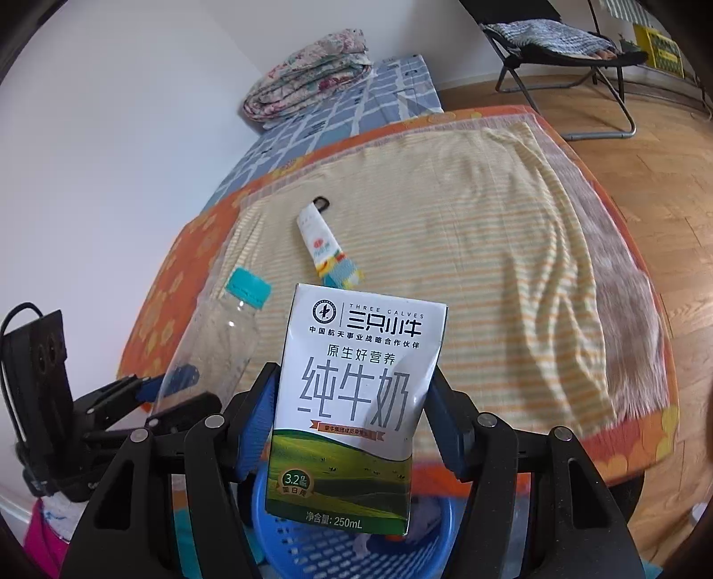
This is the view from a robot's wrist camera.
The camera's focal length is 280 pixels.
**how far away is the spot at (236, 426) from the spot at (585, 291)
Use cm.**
26.7

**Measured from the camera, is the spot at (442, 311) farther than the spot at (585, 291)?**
no

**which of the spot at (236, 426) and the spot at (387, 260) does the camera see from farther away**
spot at (387, 260)

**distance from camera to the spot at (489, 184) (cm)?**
28.9

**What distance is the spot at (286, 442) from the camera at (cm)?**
9.3

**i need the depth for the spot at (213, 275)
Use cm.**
49.5

